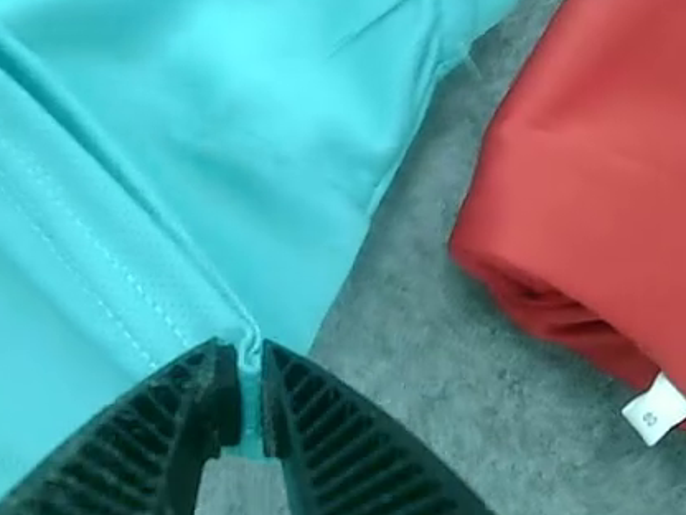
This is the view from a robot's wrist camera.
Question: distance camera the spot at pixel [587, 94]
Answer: Around 20.7 cm.

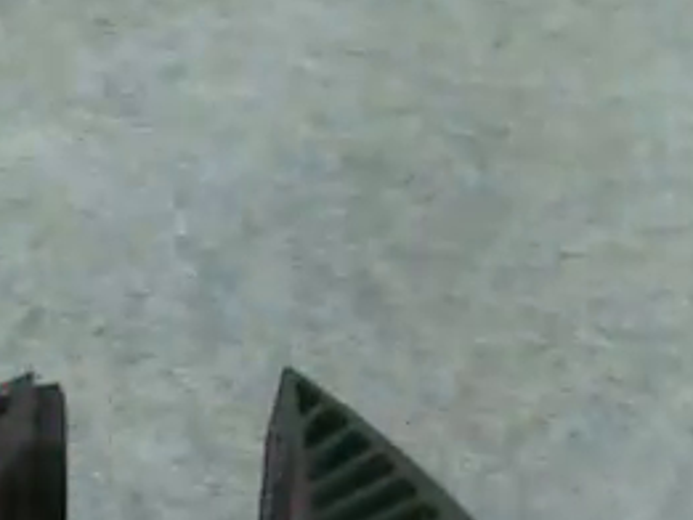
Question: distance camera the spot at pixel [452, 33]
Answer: Around 40.1 cm.

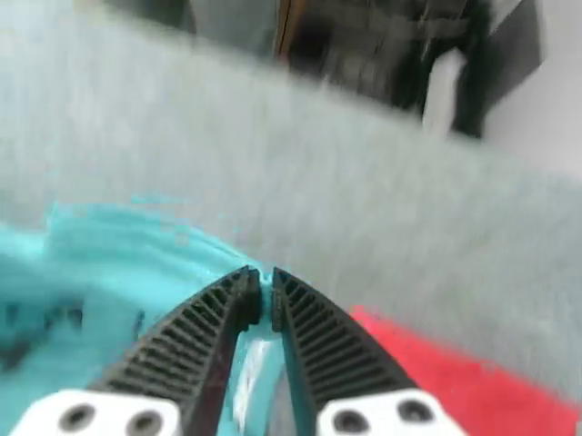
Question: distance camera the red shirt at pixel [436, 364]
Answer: Around 30.0 cm.

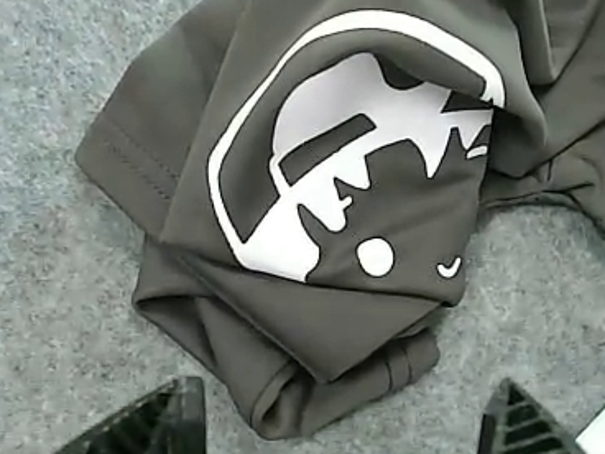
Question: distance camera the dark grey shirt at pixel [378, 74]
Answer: Around 20.2 cm.

